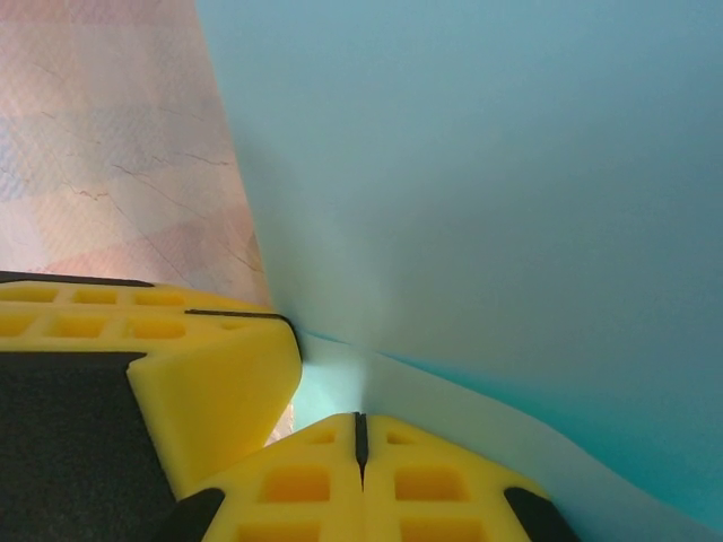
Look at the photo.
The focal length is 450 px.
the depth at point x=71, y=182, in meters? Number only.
0.167
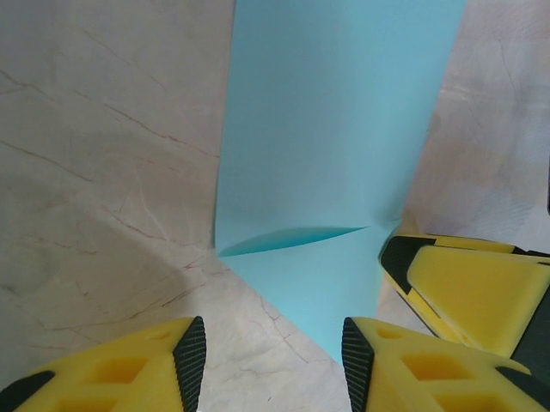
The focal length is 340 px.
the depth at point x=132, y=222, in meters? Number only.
0.078
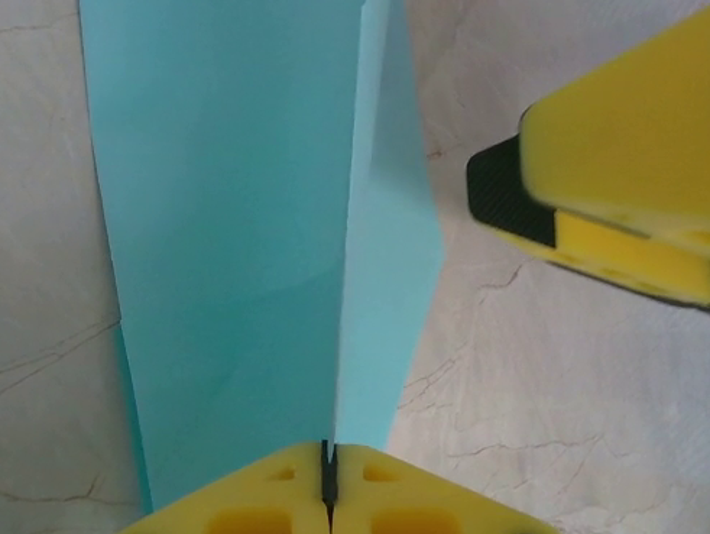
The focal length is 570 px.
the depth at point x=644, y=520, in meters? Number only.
0.261
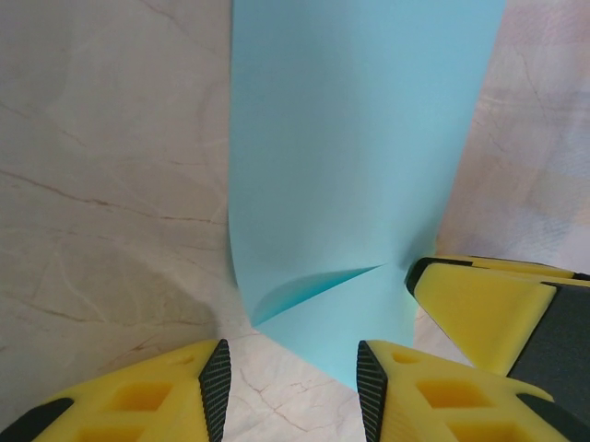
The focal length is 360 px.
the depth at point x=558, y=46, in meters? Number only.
0.163
